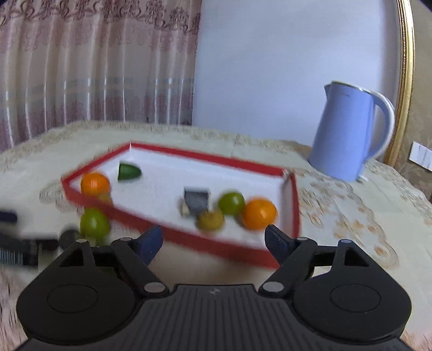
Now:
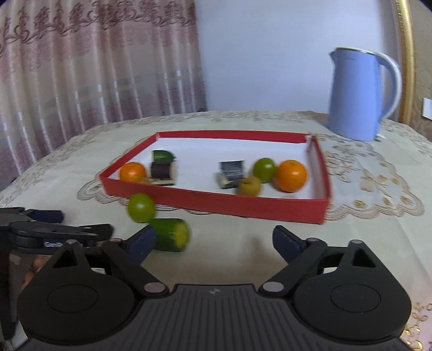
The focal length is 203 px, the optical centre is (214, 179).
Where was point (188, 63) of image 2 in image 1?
[182, 73]
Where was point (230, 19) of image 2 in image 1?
[232, 36]
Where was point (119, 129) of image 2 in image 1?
[98, 130]
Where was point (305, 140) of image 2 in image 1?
[282, 175]
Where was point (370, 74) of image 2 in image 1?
[363, 114]
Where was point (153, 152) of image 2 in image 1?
[120, 165]
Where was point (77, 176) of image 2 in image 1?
[45, 173]
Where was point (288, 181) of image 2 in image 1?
[254, 220]
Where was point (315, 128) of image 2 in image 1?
[295, 161]
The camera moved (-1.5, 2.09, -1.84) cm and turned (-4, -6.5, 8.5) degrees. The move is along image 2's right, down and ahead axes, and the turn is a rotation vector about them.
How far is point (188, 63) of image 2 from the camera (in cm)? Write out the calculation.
Same point in image 1: (182, 73)
Lens distortion: too large to triangulate
Depth ≈ 119.7 cm
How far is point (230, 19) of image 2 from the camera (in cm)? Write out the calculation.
Same point in image 1: (232, 36)
Lens distortion: too large to triangulate
Depth ≈ 93.7 cm
